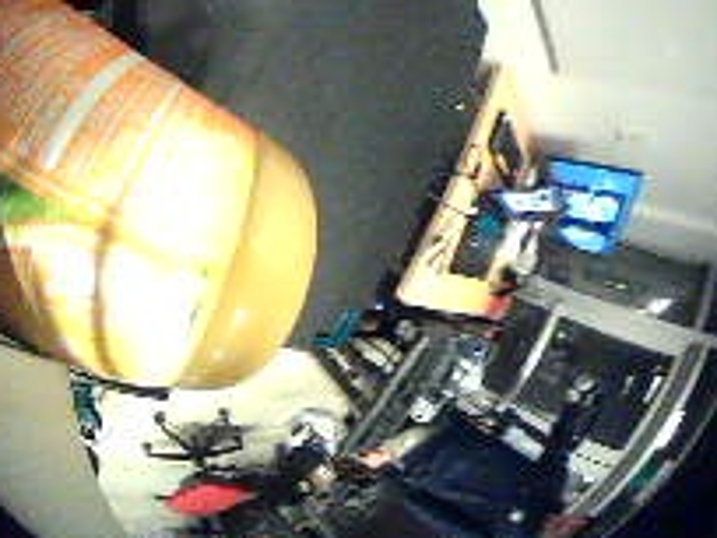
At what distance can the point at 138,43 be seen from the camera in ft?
0.493

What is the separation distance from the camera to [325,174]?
0.364 metres

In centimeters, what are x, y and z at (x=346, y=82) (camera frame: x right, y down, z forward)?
(-1.6, -26.0, 31.7)

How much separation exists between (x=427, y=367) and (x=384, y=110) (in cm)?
76.7

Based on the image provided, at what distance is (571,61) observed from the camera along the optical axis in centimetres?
45.7

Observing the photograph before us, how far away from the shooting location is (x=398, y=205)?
0.484 m

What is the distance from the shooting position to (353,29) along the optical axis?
11.11 inches

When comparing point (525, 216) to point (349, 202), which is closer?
point (349, 202)

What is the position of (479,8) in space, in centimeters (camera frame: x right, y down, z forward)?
(33.5, -62.2, 42.7)

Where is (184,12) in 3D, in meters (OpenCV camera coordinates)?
(-0.192, -0.252, 0.158)

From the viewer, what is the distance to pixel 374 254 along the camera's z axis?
49.4 cm

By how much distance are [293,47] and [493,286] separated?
107.6 cm

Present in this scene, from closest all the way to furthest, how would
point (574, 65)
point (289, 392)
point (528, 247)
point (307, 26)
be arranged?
1. point (307, 26)
2. point (574, 65)
3. point (528, 247)
4. point (289, 392)

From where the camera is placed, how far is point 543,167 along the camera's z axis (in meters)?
1.021

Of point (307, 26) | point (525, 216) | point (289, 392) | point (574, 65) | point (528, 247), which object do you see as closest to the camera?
point (307, 26)

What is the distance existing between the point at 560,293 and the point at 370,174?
4.996ft

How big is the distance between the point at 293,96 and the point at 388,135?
18.1 cm

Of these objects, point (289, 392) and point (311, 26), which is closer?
point (311, 26)

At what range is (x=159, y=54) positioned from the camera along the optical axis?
17.0 centimetres

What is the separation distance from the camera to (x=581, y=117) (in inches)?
25.27

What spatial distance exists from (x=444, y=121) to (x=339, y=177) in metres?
0.282

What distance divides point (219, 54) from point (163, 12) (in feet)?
0.273

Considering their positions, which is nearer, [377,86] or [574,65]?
[377,86]
